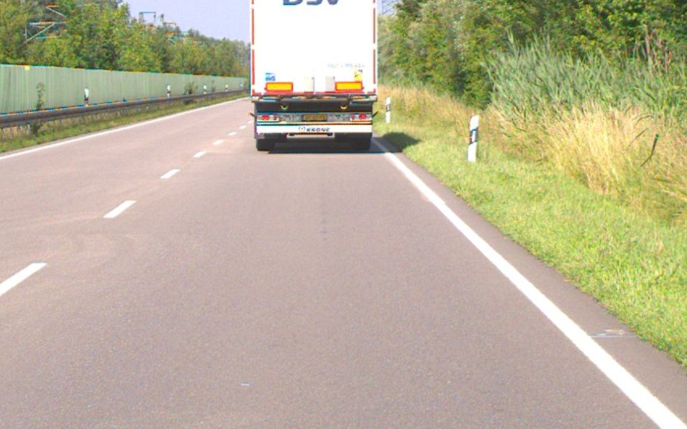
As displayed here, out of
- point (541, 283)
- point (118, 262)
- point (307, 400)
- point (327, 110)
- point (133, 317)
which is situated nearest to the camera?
point (307, 400)

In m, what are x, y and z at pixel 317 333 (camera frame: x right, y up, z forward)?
(-0.15, -0.71, 16.72)

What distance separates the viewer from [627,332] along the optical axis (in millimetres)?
16840

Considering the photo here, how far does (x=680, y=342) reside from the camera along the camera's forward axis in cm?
1593

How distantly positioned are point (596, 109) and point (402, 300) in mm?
27623

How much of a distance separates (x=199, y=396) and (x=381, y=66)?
41.9 m

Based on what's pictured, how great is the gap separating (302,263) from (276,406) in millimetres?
9958

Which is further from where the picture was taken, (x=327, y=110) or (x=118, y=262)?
(x=327, y=110)

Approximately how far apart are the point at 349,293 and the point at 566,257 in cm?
428

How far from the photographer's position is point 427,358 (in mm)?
15250

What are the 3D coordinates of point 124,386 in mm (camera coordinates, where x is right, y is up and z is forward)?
(-1094, -852, 13932)

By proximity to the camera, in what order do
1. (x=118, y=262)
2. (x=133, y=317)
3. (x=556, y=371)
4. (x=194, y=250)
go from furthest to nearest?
(x=194, y=250) > (x=118, y=262) > (x=133, y=317) > (x=556, y=371)

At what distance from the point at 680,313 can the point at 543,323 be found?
94cm

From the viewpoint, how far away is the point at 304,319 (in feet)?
58.2

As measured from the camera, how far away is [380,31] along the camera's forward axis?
181 ft

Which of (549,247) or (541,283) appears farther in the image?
(549,247)

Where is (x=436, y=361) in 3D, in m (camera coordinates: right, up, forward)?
(0.51, -0.79, 15.16)

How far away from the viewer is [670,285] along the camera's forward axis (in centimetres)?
1877

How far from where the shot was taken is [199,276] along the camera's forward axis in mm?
21179

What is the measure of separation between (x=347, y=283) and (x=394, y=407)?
745 cm

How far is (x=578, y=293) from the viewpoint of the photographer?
19872 millimetres

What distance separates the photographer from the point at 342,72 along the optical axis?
5511cm

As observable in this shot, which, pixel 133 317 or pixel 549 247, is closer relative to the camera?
pixel 133 317
